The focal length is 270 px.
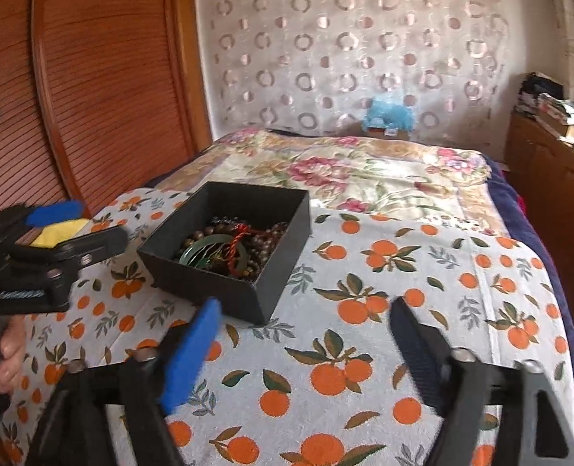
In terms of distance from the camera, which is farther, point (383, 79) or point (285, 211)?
point (383, 79)

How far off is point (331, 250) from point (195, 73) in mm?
2232

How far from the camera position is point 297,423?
0.485ft

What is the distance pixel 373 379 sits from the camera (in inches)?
6.55

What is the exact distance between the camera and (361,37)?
4.759 feet

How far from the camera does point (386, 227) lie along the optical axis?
291 mm

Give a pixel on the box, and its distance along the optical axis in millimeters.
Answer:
[237,293], 193 millimeters

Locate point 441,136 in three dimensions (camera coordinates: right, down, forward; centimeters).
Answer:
(114.6, -72.8, 165.7)

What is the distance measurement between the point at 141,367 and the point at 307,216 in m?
0.222

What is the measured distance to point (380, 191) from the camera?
2.962ft

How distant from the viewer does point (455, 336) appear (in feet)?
0.584

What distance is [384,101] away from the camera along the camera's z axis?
5.629 ft

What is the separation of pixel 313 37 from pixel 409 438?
2.117m

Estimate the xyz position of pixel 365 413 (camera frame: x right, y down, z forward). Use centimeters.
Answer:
(5.2, 12.5, 14.7)

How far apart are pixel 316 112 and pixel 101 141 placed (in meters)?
1.587

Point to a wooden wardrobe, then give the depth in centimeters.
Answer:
[103, 84], 71.0 centimeters

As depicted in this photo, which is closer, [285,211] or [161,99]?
[285,211]

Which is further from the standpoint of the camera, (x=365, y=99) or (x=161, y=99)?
(x=365, y=99)

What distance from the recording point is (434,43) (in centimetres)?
127.8
